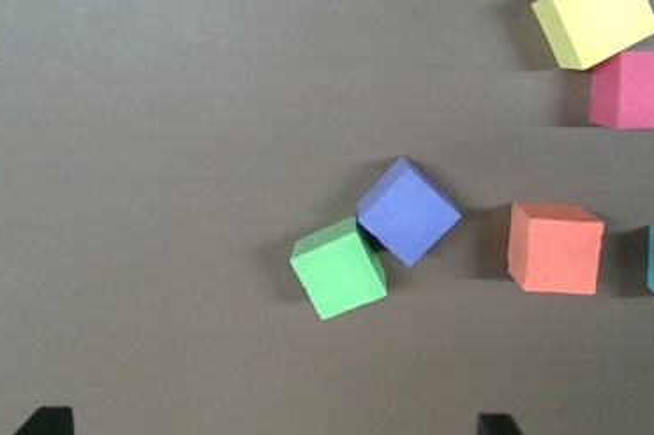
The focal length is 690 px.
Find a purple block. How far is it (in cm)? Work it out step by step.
Pixel: (402, 210)
Opposite edges: (379, 238), (432, 184)
Span in the image = sqrt((432 - 379)^2 + (238 - 184)^2) = 76 px
Real span: about 6.1 cm
Distance = focal length * real span / span in the image = 690 * 6.1 / 76 = 55.4 cm
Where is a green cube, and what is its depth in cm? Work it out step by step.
Pixel: (339, 270)
Opposite edges: (319, 231), (357, 307)
Span in the image = sqrt((357 - 319)^2 + (307 - 231)^2) = 85 px
Real span: about 7.1 cm
Distance = focal length * real span / span in the image = 690 * 7.1 / 85 = 57.6 cm
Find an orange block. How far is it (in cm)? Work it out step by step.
Pixel: (554, 236)
Opposite edges: (553, 291), (557, 204)
Span in the image = sqrt((557 - 553)^2 + (291 - 204)^2) = 87 px
Real span: about 7.3 cm
Distance = focal length * real span / span in the image = 690 * 7.3 / 87 = 57.9 cm
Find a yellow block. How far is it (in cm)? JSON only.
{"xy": [598, 14], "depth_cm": 51.4}
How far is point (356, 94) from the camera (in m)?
0.59
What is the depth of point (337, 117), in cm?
59.4
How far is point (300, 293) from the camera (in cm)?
62.7
